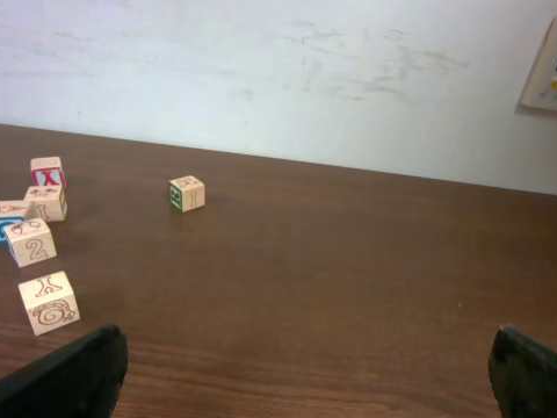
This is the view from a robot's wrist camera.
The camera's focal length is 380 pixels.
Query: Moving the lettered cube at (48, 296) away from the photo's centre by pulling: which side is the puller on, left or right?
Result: left
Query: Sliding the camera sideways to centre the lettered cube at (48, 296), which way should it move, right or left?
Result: left
